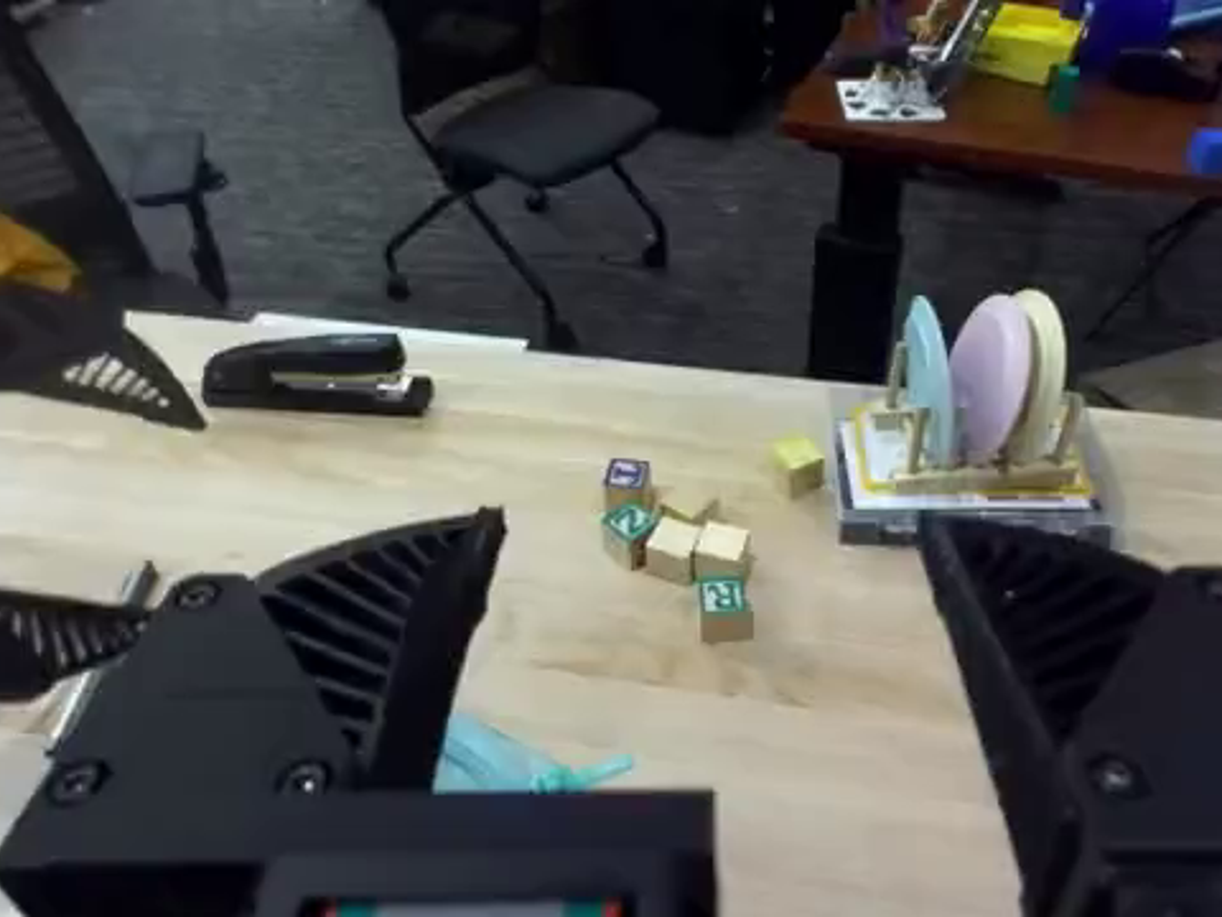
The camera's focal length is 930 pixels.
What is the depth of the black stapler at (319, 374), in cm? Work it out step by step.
Real size ≈ 15.8 cm
Endpoints: (204, 374), (403, 374)
Size in pixels = 403 - 204 = 199 px
Depth = focal length · real size / size in pixels = 930 · 15.8 / 199 = 73.8 cm
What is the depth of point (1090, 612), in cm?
14.2
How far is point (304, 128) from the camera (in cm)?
326.4
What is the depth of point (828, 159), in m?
3.097
